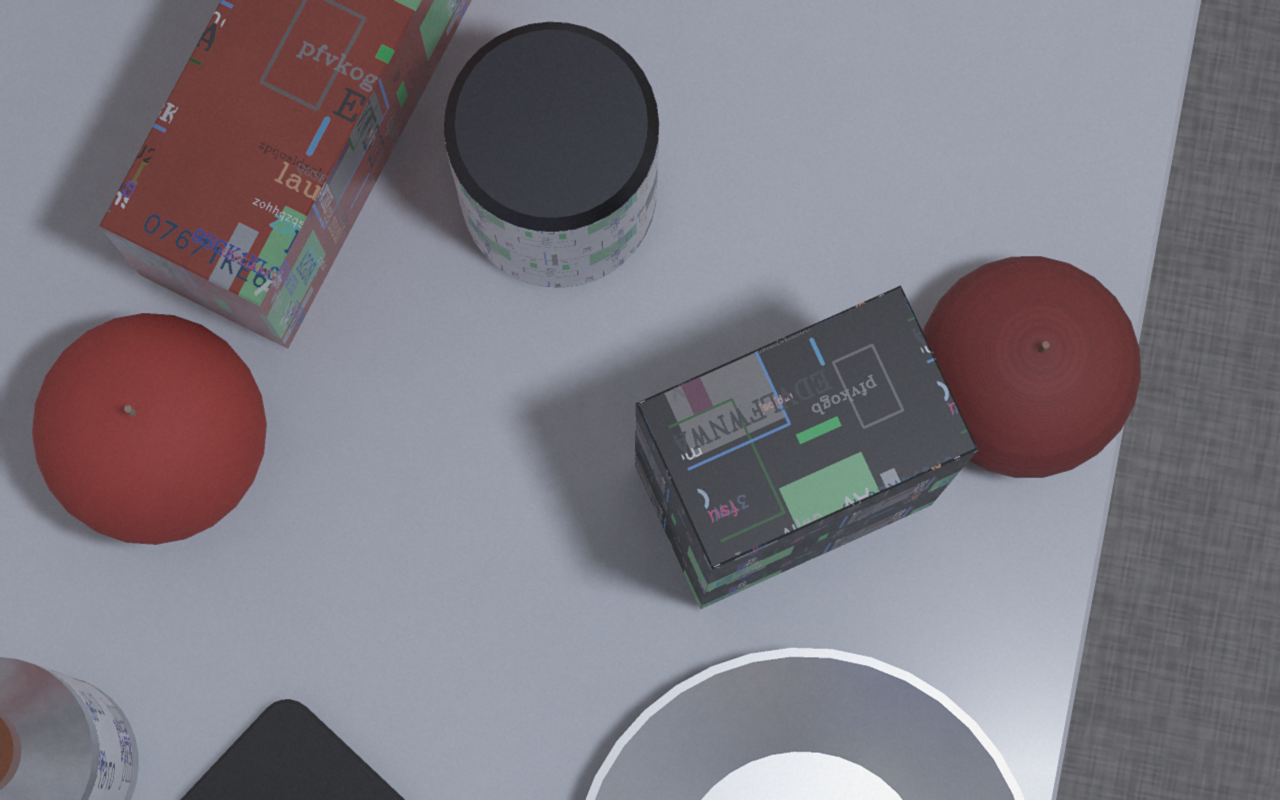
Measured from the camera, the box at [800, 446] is 978 mm away.
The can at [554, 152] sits 1039 mm from the camera.
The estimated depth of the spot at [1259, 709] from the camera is 1782 mm.
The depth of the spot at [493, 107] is 1041 mm.
